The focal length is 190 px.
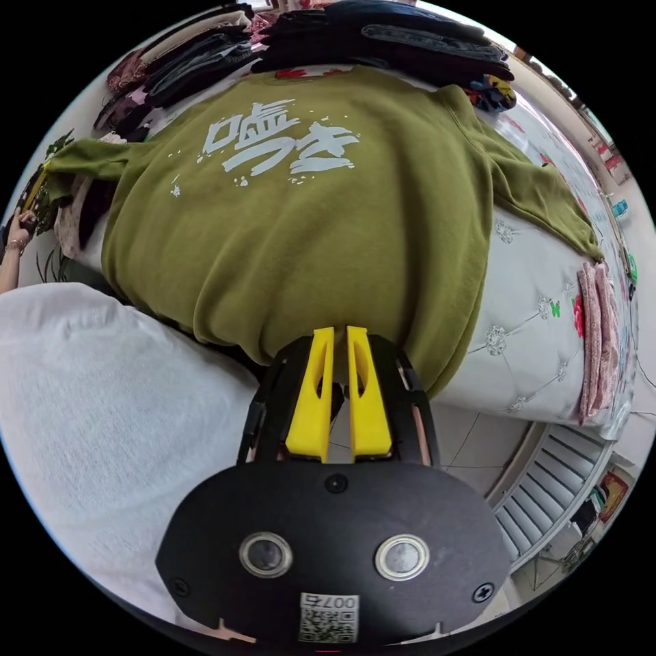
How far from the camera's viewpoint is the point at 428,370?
0.186 m

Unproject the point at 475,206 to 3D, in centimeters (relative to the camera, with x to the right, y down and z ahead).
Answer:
(17.6, -15.0, 15.3)

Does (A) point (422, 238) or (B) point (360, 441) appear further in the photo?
(A) point (422, 238)

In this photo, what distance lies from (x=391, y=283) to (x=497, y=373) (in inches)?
7.35

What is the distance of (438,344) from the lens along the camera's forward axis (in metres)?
0.177

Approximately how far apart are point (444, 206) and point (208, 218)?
288 mm

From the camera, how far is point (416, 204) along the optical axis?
6.47 inches

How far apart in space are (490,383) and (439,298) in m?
0.145

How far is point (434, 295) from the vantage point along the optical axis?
166 millimetres

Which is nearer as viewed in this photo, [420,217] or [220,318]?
[420,217]

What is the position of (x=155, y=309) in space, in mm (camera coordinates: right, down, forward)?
(-290, -43, 250)

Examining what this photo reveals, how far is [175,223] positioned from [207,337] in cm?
18.2

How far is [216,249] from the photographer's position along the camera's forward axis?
0.202 metres

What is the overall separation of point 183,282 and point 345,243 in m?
0.218

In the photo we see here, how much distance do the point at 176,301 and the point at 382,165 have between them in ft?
1.079

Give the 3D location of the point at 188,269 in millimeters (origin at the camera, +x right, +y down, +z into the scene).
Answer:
(-182, -87, 210)

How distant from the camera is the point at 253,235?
194 millimetres

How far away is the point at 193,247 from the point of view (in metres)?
0.205

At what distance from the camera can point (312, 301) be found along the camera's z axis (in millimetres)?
196

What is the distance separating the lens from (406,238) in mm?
175
